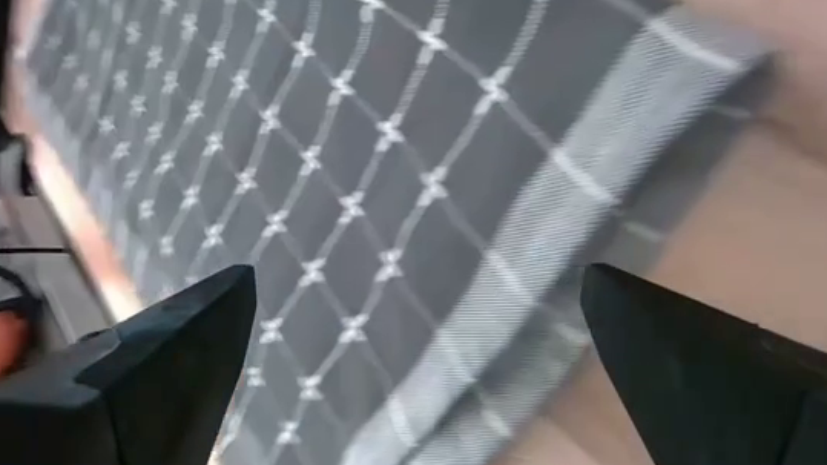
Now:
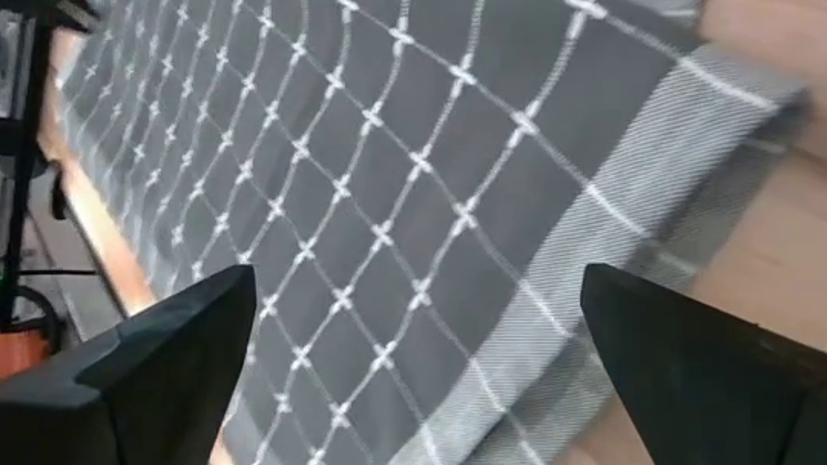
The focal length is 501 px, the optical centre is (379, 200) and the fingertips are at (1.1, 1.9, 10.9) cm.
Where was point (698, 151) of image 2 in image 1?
[665, 115]
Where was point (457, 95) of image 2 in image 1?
[428, 62]
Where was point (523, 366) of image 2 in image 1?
[491, 336]
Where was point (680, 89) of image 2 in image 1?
[648, 52]
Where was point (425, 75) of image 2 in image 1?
[395, 42]
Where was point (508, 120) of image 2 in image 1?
[476, 87]
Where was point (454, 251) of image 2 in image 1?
[423, 222]
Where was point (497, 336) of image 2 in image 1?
[466, 307]
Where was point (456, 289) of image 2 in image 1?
[425, 260]
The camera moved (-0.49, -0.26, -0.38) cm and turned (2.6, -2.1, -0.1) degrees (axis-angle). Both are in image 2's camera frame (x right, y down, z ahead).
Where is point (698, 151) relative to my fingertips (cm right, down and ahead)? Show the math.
Match in image 1: (665, 115)
Lens distortion: small
Corrected for the turn = (665, 115) rotated by (-2.6, 2.1, 0.1) degrees = (688, 137)
Shift in y = 137 - 151 = -14 px
Pixels from centre = 137 - 200 = -63 px
Depth = (focal length * move down - pixels from centre * move ahead) / shift = (501 * (-0.26) - (-63) * (-0.38)) / (-14) = (-130.26 - 23.94) / (-14) = -154.2 / (-14) = 11.0 cm
Right of the camera = (x - centre x) * depth / focal length = (698 - 379) * 11.0 / 501 = 7.0 cm
Down from the camera = (y - centre y) * depth / focal length = (151 - 200) * 11.0 / 501 = -1.1 cm
Offset = (right, down, depth) - fingertips = (7.0, -1.1, 11.0) - (1.1, 1.9, 10.9) = (5.9, -3.0, 0.1) cm
Is that point where the fingertips would close? no
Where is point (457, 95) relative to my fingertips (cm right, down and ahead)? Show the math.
Match in image 1: (428, 62)
Lens distortion: small, but the shift is too small to rely on once the turn is undone
Estimated depth: about 16.9 cm
Right of the camera = (x - centre x) * depth / focal length = (457 - 379) * 16.9 / 501 = 2.6 cm
Down from the camera = (y - centre y) * depth / focal length = (95 - 200) * 16.9 / 501 = -3.5 cm
Offset = (right, down, depth) - fingertips = (2.6, -3.5, 16.9) - (1.1, 1.9, 10.9) = (1.5, -5.4, 6.0) cm
Is that point where the fingertips would close? no
